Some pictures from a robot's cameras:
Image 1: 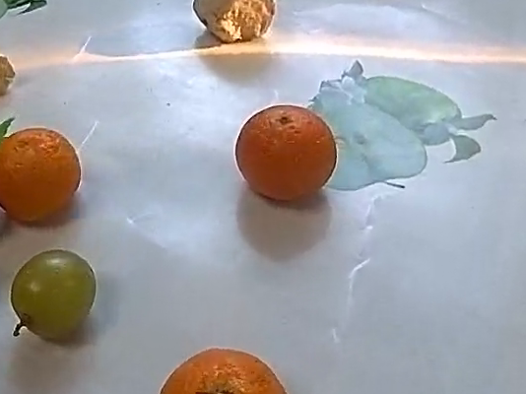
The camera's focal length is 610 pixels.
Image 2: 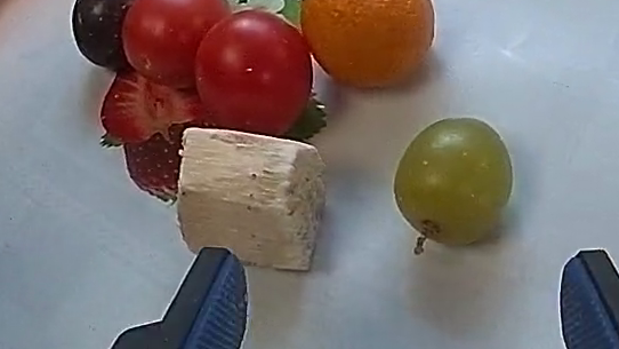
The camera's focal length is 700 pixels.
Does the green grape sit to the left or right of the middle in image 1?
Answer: left
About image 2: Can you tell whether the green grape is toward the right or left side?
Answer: right
